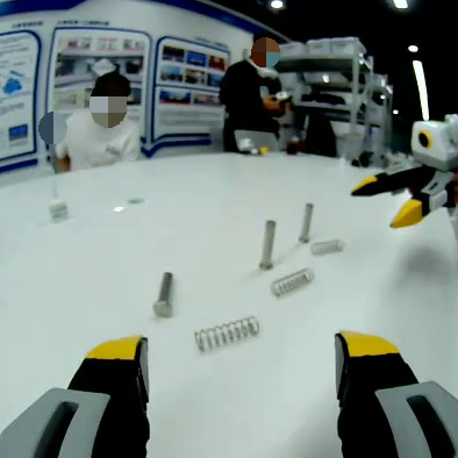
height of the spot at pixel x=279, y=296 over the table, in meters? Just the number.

0.000

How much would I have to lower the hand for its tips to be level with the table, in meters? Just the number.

0.060

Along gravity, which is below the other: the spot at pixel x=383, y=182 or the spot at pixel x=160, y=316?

spot at pixel x=160, y=316

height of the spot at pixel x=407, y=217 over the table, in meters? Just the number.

0.083

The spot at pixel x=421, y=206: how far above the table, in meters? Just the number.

0.098

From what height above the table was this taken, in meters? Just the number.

0.157

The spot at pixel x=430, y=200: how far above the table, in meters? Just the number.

0.107

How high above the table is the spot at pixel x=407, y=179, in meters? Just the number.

0.116

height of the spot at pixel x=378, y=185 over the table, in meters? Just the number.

0.098

